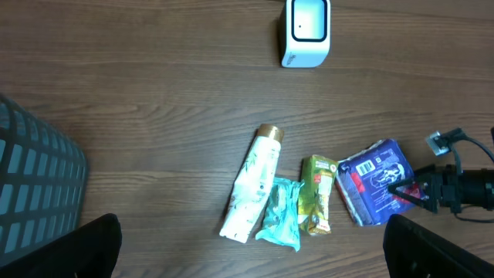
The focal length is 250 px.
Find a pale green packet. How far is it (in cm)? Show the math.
Pixel: (280, 232)
Opposite edges: (277, 243), (295, 181)
Size in pixels = √((295 - 277)² + (243 - 181)²) = 65 px
Physical size ≈ 11.2 cm
Distance = focal length × physical size / size in pixels = 250 × 11.2 / 65 = 43.1 cm
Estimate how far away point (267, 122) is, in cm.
49.9
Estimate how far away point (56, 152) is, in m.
0.312
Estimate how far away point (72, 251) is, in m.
0.071
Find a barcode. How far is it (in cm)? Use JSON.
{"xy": [366, 167], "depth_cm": 45.1}
